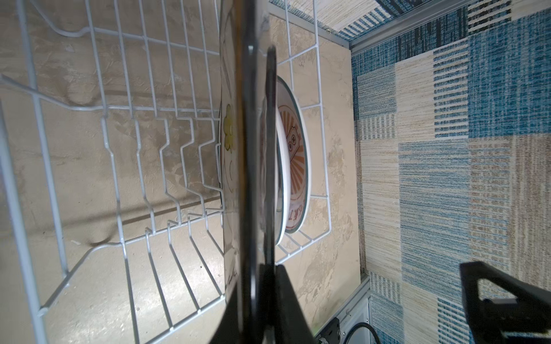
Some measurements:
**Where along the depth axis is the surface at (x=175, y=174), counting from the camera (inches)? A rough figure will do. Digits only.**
11

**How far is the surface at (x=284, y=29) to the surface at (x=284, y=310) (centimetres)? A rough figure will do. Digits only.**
47

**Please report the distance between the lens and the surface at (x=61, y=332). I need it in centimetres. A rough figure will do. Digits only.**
21

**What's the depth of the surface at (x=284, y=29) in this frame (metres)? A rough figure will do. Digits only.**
0.41

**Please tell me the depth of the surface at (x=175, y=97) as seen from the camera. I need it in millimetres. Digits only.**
273

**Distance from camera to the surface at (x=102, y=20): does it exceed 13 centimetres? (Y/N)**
Y.

